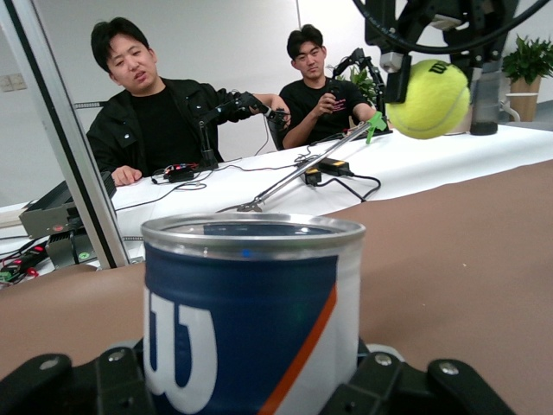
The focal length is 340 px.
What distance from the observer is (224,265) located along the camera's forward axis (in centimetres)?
8.3

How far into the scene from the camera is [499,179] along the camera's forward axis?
701 millimetres

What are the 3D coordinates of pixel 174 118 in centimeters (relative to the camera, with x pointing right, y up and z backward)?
(-44.9, 39.8, -144.1)

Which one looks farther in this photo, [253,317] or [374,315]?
[374,315]

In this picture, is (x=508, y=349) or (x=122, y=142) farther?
(x=122, y=142)

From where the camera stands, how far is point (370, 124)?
3.580 feet

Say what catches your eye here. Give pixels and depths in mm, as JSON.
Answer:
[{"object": "held ball", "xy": [428, 97], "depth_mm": 347}, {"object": "can", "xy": [251, 312], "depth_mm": 84}]

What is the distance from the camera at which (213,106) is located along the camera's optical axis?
154.2 cm

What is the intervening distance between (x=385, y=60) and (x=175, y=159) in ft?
3.998

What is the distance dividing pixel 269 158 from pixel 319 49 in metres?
0.758

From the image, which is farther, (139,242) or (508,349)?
(139,242)

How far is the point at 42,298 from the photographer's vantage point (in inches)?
20.58

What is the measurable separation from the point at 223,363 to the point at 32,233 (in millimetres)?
697

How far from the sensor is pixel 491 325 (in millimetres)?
352

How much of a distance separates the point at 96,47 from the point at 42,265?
94.5cm

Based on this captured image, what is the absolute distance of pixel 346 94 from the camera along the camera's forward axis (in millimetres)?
1792

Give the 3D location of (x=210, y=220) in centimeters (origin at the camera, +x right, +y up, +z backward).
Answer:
(-3.3, -0.4, -16.3)

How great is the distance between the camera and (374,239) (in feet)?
1.808
